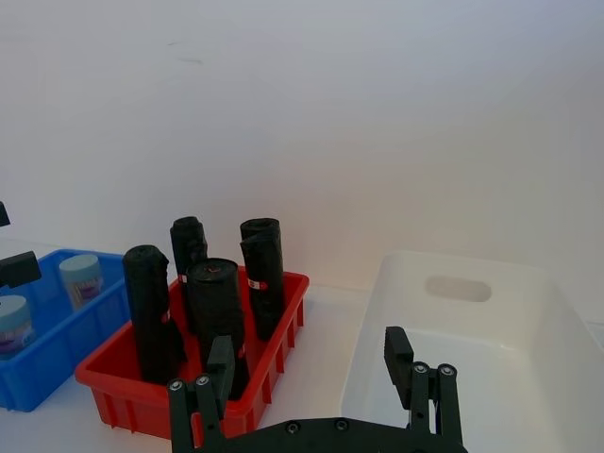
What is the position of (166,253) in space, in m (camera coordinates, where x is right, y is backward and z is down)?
(-0.252, -0.696, 0.050)

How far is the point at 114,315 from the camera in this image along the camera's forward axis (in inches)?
19.52

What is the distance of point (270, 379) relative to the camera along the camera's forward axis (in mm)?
398

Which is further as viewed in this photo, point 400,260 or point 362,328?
point 400,260

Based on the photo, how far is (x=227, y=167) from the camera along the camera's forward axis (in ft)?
1.95

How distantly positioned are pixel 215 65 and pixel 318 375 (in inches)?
17.60

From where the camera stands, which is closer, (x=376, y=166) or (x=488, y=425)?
(x=488, y=425)

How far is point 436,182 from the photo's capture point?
1.671 ft

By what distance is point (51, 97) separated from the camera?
0.64 m

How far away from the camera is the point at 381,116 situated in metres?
0.50

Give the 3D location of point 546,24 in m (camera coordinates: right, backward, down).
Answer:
(0.275, -0.411, -0.227)

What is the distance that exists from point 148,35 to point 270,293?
0.43 metres

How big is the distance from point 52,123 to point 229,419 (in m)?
0.62

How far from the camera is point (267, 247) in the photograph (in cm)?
43.2

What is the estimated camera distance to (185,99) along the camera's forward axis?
57.2 centimetres

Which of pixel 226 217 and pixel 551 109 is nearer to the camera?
pixel 551 109

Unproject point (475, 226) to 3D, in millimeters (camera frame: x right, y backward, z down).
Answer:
(243, -516, -1)

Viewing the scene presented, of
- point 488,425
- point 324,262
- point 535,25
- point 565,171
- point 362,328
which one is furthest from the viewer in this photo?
point 324,262

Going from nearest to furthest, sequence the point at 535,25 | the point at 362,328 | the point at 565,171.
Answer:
the point at 362,328
the point at 535,25
the point at 565,171

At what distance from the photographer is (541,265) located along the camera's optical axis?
0.51 m

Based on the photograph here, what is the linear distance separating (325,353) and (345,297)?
0.13m

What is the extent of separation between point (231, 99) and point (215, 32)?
3.63 inches

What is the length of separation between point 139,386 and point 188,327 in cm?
17.4
